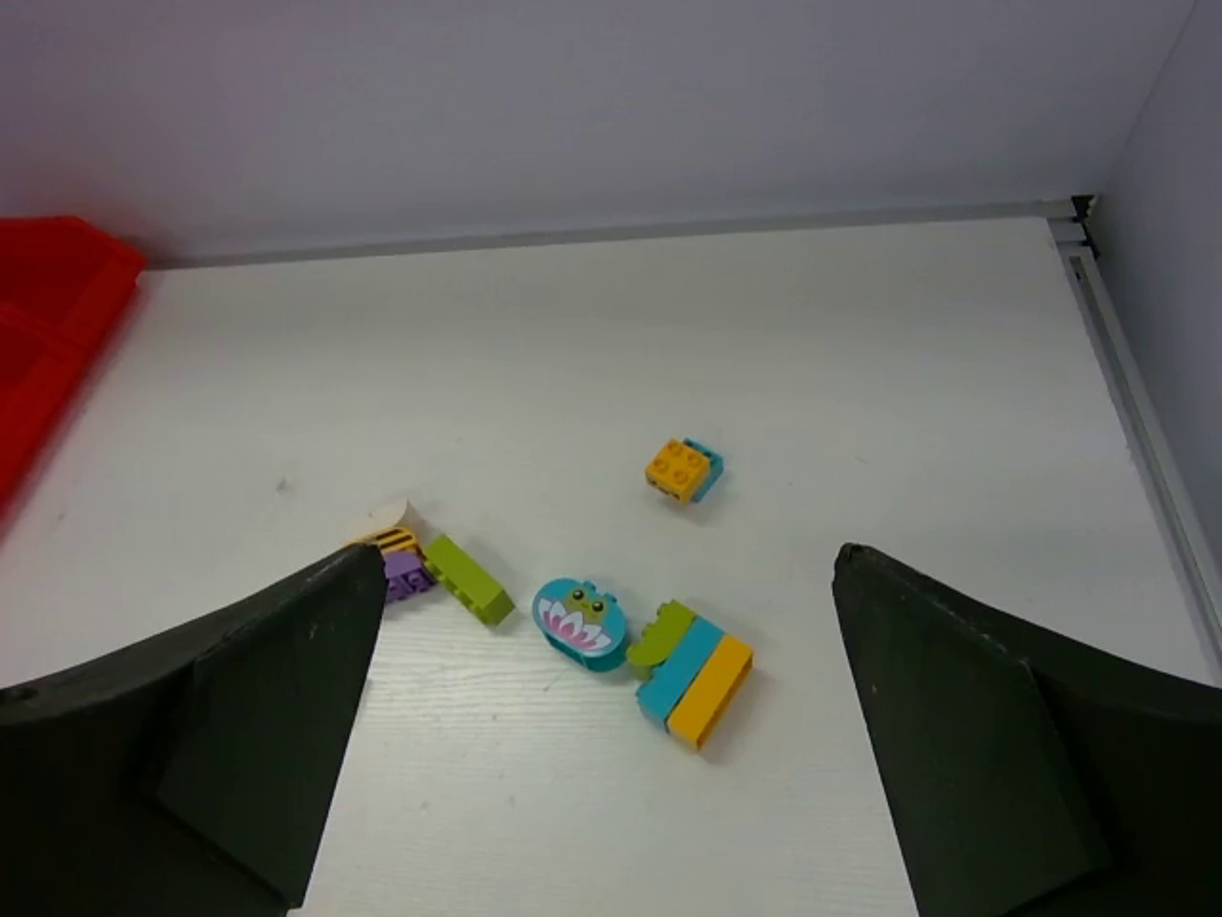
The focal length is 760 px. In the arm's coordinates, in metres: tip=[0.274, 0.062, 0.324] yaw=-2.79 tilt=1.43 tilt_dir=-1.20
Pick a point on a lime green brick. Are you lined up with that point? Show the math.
Lime green brick: pixel (447, 562)
Going straight down, the gripper lands at: (689, 806)
Offset right in the image ≈ -0.149 m
Offset up in the image ≈ 0.146 m
Image right, in the arm's axes = (cos(yaw), sin(yaw)) = (cos(-2.79), sin(-2.79)) = (-0.939, -0.344)
Image up, in the arm's axes = (-sin(yaw), cos(yaw)) = (0.344, -0.939)
Move = offset right * image right + offset up * image up = -0.149 * (-0.939, -0.344) + 0.146 * (0.344, -0.939) = (0.190, -0.086) m
Goal = tip + move = (0.274, 0.062) + (0.190, -0.086) = (0.464, -0.024) m
Length of the move = sqrt(0.190^2 + (-0.086)^2) = 0.209 m
Lined up (within 0.02 m)? 0.209 >= 0.02, so no
